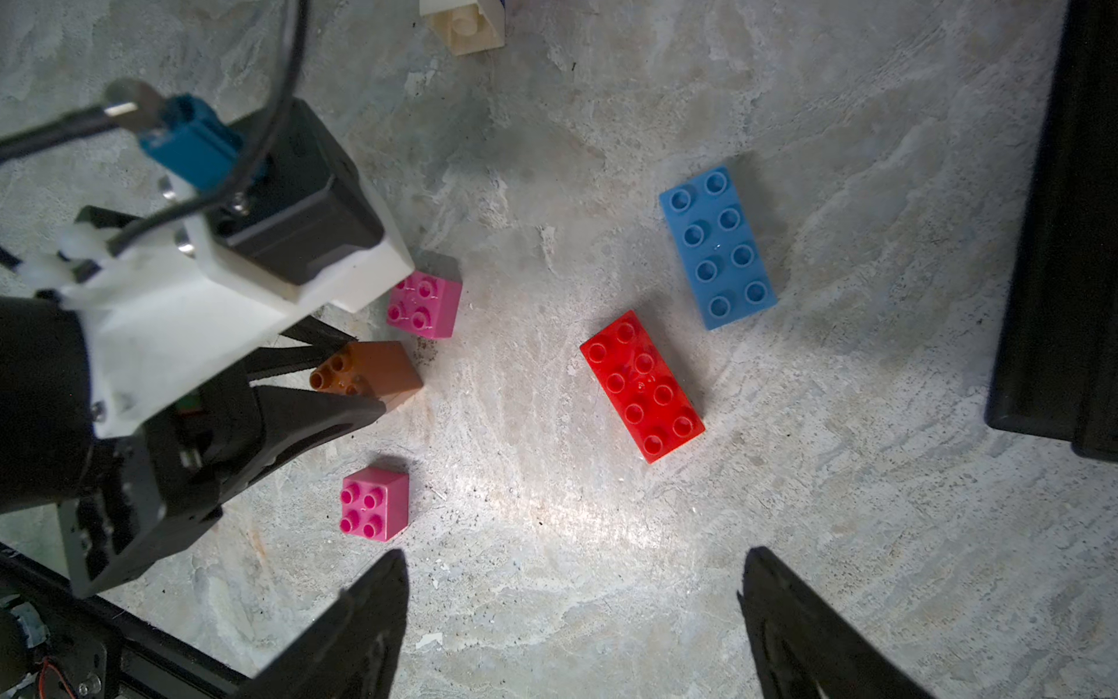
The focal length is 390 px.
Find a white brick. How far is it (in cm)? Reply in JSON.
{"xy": [467, 24], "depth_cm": 19.6}
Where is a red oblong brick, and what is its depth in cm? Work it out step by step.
Pixel: (641, 388)
Opposite edges: (612, 404), (669, 369)
Size in pixels = √((669 - 612)² + (404 - 369)²) = 67 px
Actual size ≈ 3.1 cm
Depth = focal length · actual size / size in pixels = 390 · 3.1 / 67 = 18.0 cm
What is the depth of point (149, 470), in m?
0.114
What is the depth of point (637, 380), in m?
0.185
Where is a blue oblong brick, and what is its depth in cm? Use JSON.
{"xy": [717, 249], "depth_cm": 17.3}
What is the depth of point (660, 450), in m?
0.183
